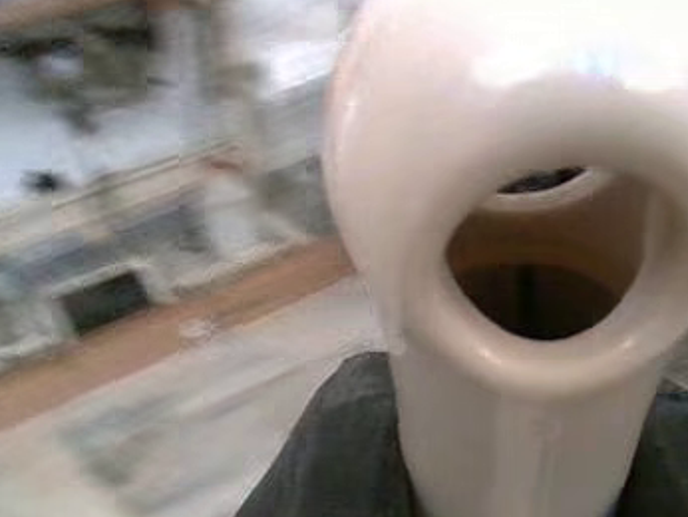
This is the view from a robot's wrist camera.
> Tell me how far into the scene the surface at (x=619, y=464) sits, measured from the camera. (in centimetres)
That's 6.4 cm.
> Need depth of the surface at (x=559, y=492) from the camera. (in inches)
The depth is 2.5 in.
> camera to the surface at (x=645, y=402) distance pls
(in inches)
Somewhere near 2.4 in.
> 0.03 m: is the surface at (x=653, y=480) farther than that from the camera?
Yes.
